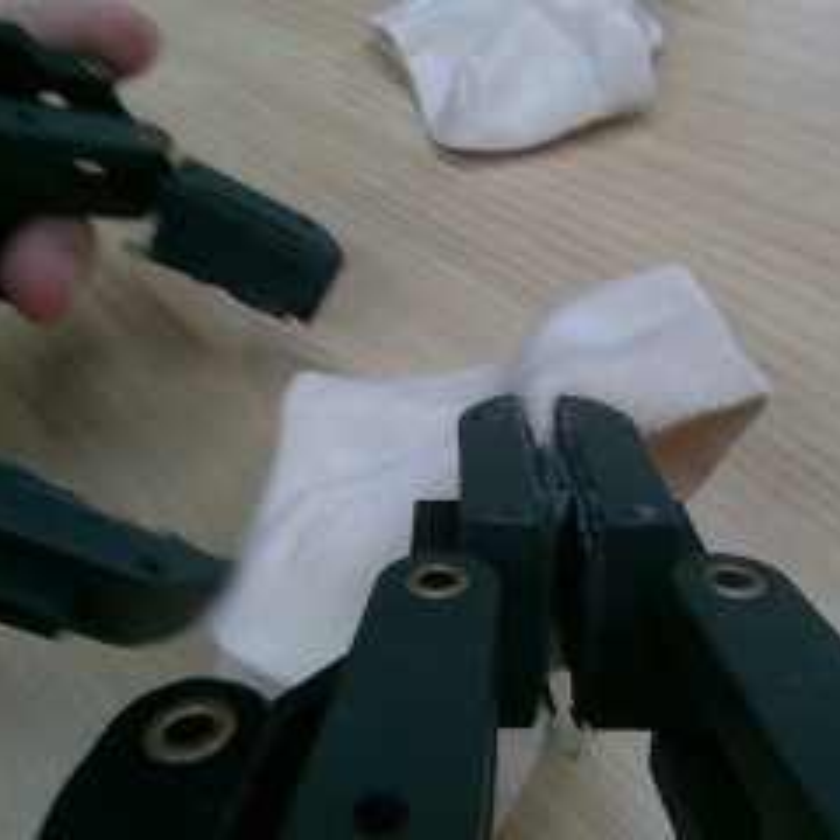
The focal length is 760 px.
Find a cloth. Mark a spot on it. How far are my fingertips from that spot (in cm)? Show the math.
Where the fingertips would meet: at (538, 463), depth ≈ 11.2 cm
Cloth: at (526, 68), depth ≈ 22.6 cm
Forward = object depth - fingertip depth = 22.6 - 11.2 = 11.4 cm
Right of the fingertips ≈ 0.6 cm
Down from the fingertips ≈ -11.1 cm
Total distance = √(forward² + right² + down²) = √(11.4² + 0.6² + (-11.1)²) = 15.9 cm
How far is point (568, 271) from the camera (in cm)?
19.9
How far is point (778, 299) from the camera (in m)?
0.186
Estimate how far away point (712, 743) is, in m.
0.066
